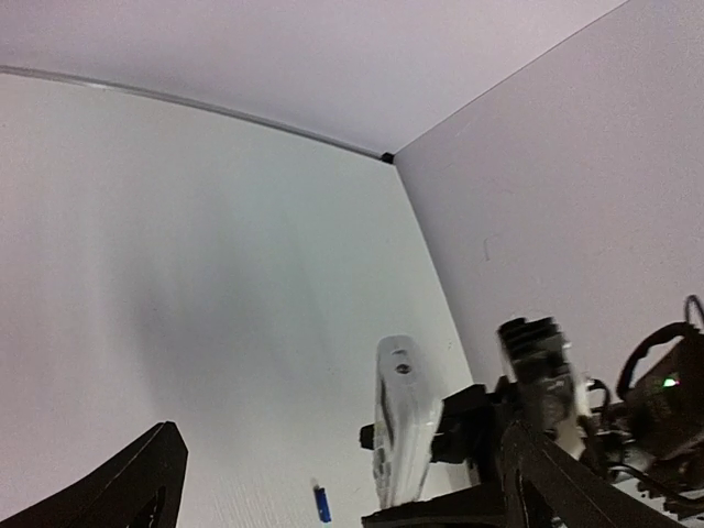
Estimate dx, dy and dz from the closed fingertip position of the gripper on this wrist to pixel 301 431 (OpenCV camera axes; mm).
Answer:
(-45, 147, 306)

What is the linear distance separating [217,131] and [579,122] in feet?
2.109

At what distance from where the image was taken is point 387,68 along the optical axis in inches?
23.19

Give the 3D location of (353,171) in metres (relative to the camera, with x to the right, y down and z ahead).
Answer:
(0.023, -0.169, 0.713)

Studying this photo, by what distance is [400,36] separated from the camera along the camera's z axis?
520 mm

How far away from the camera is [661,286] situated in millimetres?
486

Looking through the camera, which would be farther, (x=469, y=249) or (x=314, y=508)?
(x=469, y=249)

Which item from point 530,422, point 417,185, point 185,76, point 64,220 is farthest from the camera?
point 417,185

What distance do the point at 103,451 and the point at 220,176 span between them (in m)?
0.362

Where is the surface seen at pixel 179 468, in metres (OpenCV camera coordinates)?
(-0.046, 0.060, 0.089)

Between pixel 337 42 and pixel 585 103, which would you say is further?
pixel 585 103

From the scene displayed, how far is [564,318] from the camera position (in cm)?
61.4

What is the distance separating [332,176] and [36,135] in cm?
47.9

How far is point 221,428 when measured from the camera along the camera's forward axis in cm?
33.7

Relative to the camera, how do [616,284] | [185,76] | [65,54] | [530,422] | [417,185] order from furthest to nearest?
[417,185] → [616,284] → [185,76] → [65,54] → [530,422]

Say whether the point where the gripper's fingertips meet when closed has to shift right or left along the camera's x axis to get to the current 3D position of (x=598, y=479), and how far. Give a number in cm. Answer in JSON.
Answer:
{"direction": "right", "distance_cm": 5.6}

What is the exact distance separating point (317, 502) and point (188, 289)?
0.280 m

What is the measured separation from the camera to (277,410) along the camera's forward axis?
15.37 inches

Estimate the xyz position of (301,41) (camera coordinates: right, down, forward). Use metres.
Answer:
(-0.058, -0.318, 0.484)

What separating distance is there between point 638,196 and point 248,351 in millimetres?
676

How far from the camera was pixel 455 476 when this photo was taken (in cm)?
54.5

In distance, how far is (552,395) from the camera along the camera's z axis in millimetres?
120

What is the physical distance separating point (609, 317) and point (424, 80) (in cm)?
55.9

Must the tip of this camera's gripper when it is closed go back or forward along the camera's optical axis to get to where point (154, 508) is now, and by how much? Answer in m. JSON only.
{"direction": "back", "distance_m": 0.018}

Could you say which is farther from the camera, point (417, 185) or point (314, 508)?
point (417, 185)

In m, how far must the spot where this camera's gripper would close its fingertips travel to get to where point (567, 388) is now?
0.091

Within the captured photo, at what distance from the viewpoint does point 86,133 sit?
354mm
